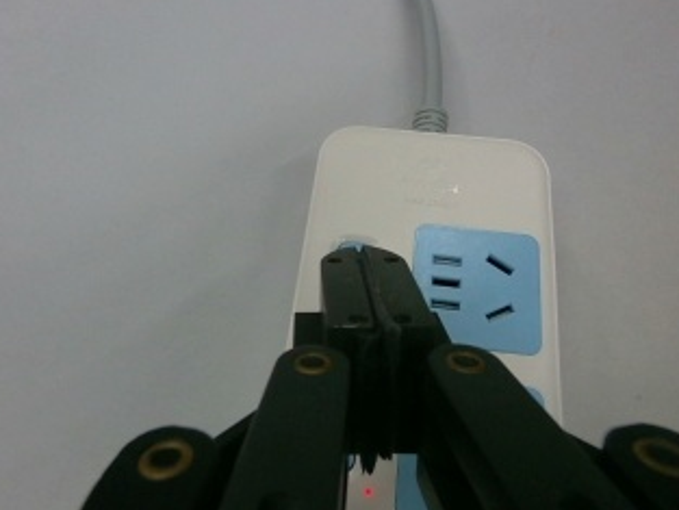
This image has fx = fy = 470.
Which has the larger depth value, the surface at (x=398, y=283) or the surface at (x=641, y=241)?
=> surface at (x=641, y=241)
Camera distance of the surface at (x=393, y=209)? Answer in centimeters. Number only.
=> 14.0
What's farther from the viewpoint: the surface at (x=226, y=317) or the surface at (x=278, y=85)?
=> surface at (x=278, y=85)
Tell me the distance between the surface at (x=369, y=272) and the surface at (x=393, y=209). Answer in centimeters. Number only.
=> 4.8
Distance of the surface at (x=398, y=283) relative to the surface at (x=40, y=176)? Answer in centimeters. Number only.
=> 16.1
